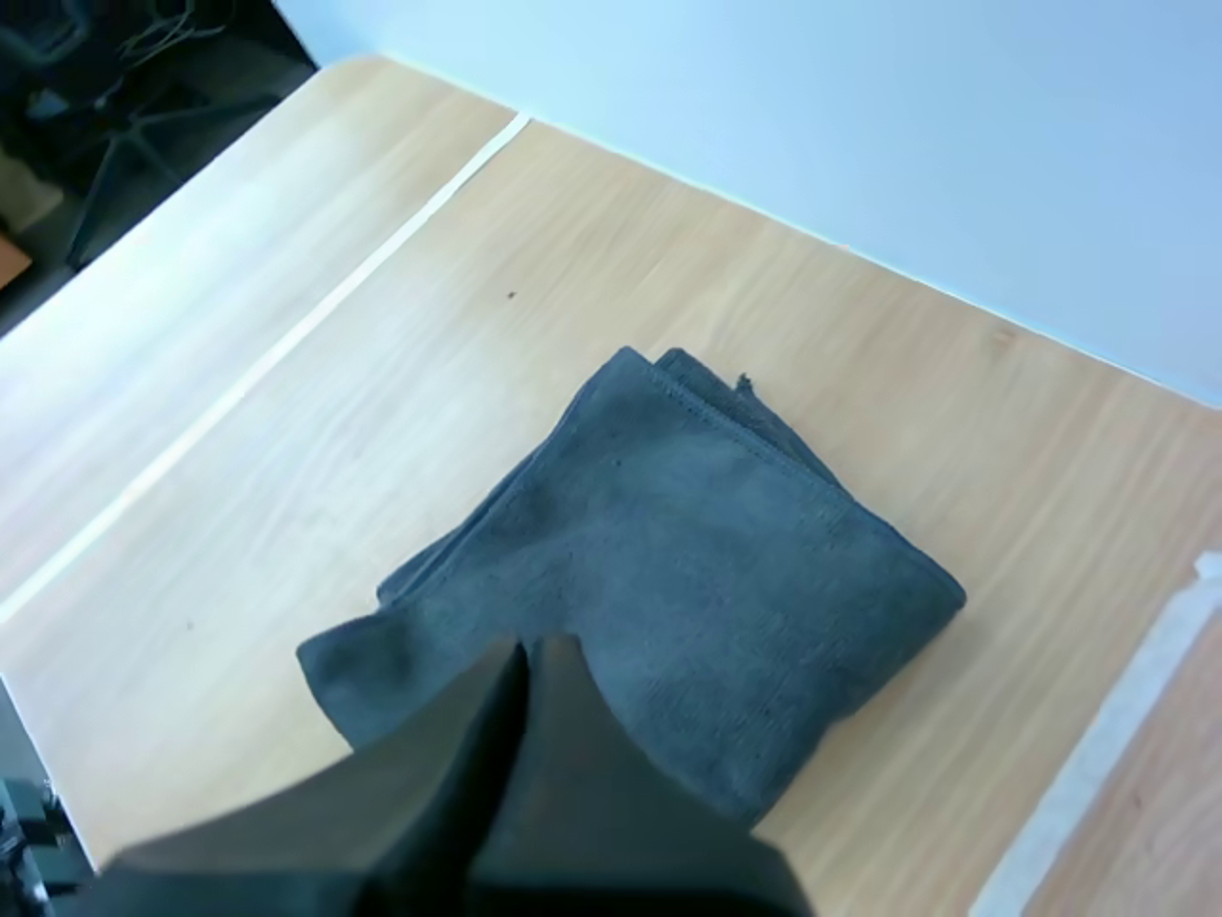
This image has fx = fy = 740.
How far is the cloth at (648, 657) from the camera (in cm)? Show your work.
Actual span ≈ 17.4 cm
Edge pixels: (485, 501), (784, 787)
Apparent span = √((784 - 485)² + (787 - 501)²) = 414 px
Depth = focal length · actual span / apparent span = 740 · 17.4 / 414 = 31.1 cm
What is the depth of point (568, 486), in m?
0.33
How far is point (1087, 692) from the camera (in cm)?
26.8
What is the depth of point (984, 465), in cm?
31.6
